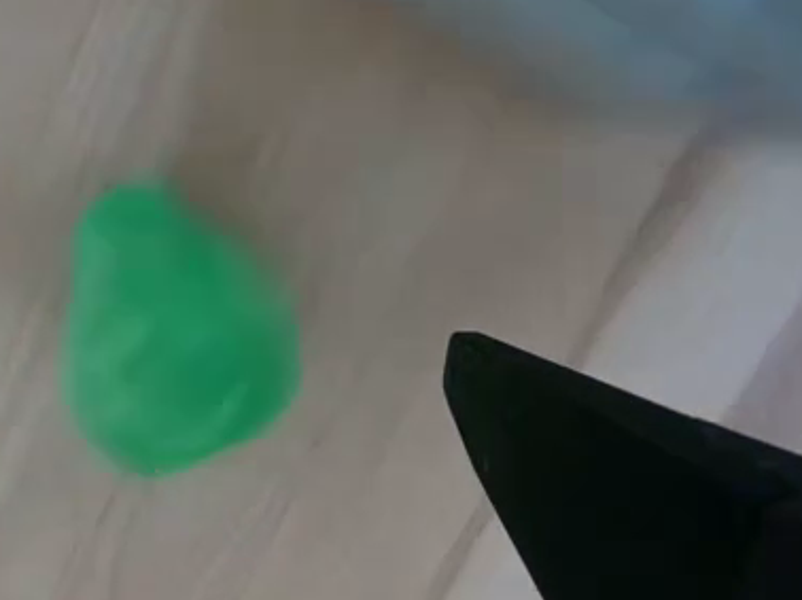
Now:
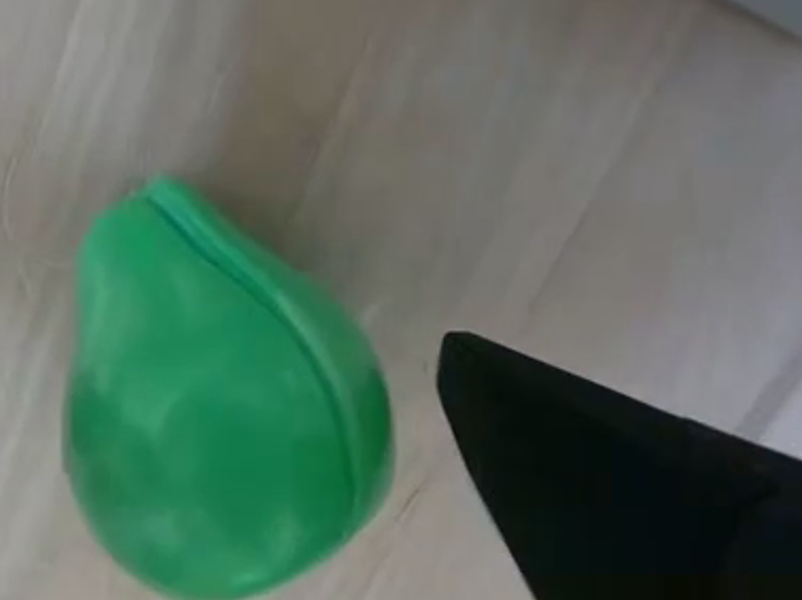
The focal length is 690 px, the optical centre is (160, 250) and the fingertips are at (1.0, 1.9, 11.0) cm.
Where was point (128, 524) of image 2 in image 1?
[110, 408]
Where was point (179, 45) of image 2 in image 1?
[150, 90]
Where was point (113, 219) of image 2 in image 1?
[96, 214]
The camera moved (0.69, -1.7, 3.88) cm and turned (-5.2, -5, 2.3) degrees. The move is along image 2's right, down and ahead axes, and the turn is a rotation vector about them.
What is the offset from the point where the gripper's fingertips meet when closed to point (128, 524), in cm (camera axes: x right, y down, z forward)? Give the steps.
In image 1: (110, 408)
Lens distortion: small
Corrected for the turn = (110, 408) rotated by (5.2, 5, -2.3) degrees = (176, 344)
Parallax in y = 344 - 524 = -180 px
Pixels from centre = 344 - 250 = 94 px
Depth = (focal length * move down - pixels from centre * move ahead) / parallax = (690 * (-1.7) - 94 * 3.88) / (-180) = (-1173 - 364.72) / (-180) = -1537.72 / (-180) = 8.5 cm
Right of the camera = (x - centre x) * depth / focal length = (128 - 160) * 8.5 / 690 = -0.4 cm
Down from the camera = (y - centre y) * depth / focal length = (524 - 250) * 8.5 / 690 = 3.4 cm
Offset = (right, down, depth) - fingertips = (-0.4, 3.4, 8.5) - (1.0, 1.9, 11.0) = (-1.4, 1.5, -2.5) cm
Would closing now pinch that exact spot? maybe
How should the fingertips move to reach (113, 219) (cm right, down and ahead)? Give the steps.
In image 1: (96, 214)
Lens distortion: small
Corrected for the turn = (96, 214) rotated by (5.2, 5, -2.3) degrees = (153, 152)
Parallax in y = 152 - 219 = -67 px
Pixels from centre = 152 - 250 = -98 px
Depth = (focal length * move down - pixels from centre * move ahead) / parallax = (690 * (-1.7) - (-98) * 3.88) / (-67) = (-1173 - (-380.24)) / (-67) = -792.76 / (-67) = 11.8 cm
Right of the camera = (x - centre x) * depth / focal length = (113 - 160) * 11.8 / 690 = -0.8 cm
Down from the camera = (y - centre y) * depth / focal length = (219 - 250) * 11.8 / 690 = -0.5 cm
Offset = (right, down, depth) - fingertips = (-0.8, -0.5, 11.8) - (1.0, 1.9, 11.0) = (-1.8, -2.4, 0.8) cm
Would closing now pinch that exact spot? no
